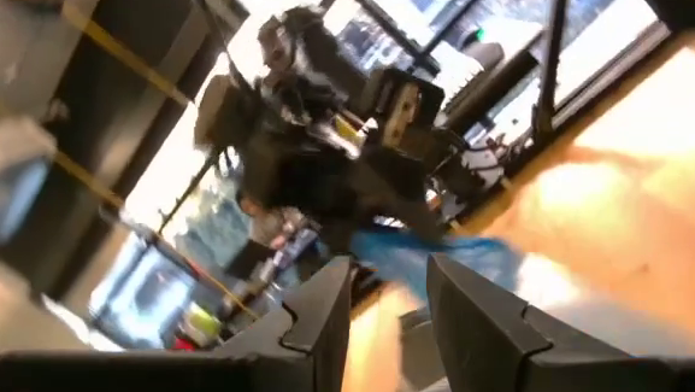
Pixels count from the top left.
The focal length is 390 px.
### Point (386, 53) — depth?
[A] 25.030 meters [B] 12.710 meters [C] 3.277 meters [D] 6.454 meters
[C] 3.277 meters

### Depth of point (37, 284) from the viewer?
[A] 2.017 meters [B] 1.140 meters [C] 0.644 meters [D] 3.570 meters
[D] 3.570 meters

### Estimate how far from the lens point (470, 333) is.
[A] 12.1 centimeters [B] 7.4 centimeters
[B] 7.4 centimeters

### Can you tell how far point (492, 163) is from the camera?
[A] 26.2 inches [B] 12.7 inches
[A] 26.2 inches

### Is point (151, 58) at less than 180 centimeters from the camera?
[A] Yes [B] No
[B] No

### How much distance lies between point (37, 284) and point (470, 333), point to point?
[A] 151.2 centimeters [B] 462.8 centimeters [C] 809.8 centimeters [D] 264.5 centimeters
[B] 462.8 centimeters

